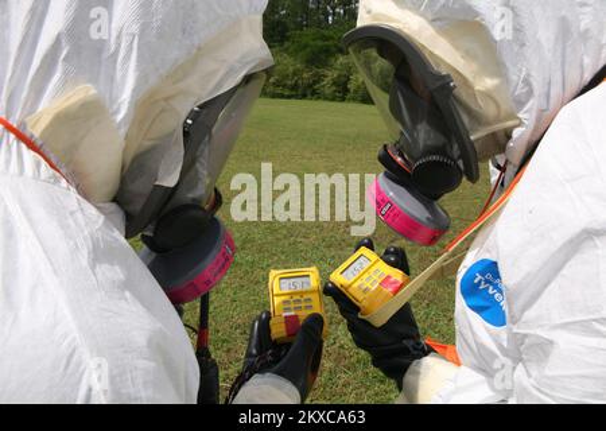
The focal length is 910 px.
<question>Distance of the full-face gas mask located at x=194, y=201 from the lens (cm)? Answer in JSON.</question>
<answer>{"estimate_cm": 90.8}</answer>
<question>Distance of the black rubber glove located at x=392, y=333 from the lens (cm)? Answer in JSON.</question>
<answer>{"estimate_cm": 107.3}</answer>
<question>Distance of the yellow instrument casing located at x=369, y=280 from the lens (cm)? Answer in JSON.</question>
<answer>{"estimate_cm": 99.3}</answer>
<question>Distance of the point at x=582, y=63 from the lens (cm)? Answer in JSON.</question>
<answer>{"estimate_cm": 80.6}</answer>
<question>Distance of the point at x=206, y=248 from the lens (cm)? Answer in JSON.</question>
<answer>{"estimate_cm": 93.0}</answer>
